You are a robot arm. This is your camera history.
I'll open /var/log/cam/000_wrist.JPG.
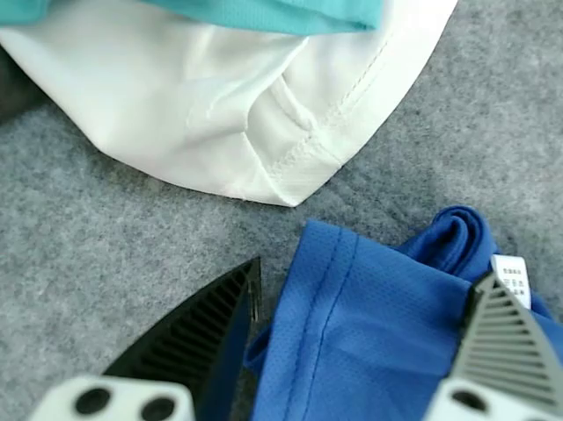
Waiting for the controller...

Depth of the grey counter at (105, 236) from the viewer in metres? 0.137m
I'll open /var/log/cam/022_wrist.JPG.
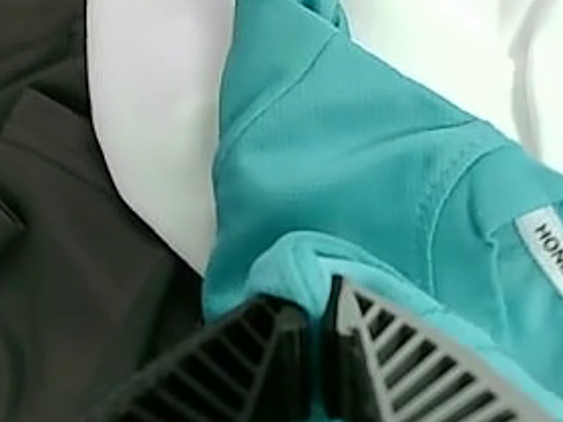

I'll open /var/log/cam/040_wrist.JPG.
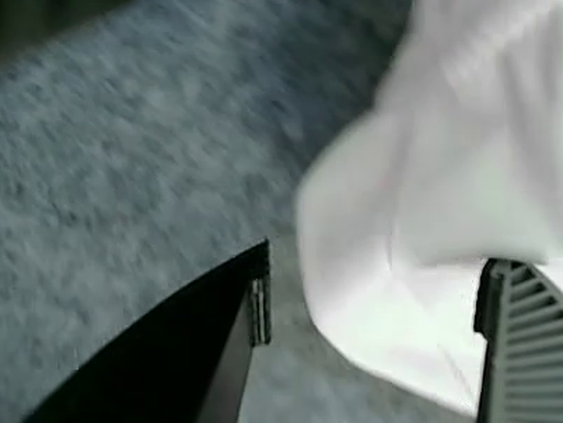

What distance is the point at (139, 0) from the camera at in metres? 0.141m
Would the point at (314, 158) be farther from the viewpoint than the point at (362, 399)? no
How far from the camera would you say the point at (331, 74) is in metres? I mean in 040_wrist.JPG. 0.150m
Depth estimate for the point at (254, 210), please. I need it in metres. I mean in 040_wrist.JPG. 0.164m
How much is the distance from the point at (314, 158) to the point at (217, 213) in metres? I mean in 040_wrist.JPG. 0.029m
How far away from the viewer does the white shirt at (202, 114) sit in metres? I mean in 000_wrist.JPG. 0.112m
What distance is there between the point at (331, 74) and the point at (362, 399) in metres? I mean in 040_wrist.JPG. 0.097m
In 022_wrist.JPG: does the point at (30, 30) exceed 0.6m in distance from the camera no
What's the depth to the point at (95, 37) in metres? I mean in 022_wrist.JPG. 0.263m
